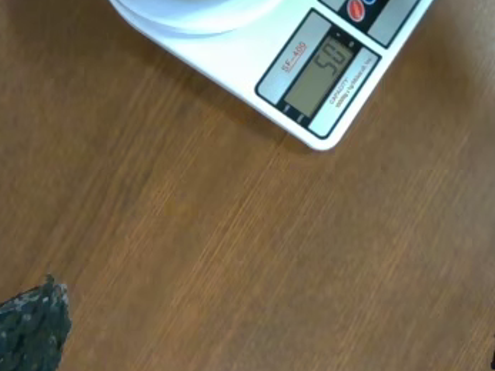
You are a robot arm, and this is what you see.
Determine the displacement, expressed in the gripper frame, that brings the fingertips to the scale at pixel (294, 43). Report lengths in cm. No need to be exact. Relative to the jaws and in their own frame, the scale at pixel (294, 43) is 0 centimeters to the right, 0 centimeters up and 23 centimeters forward.
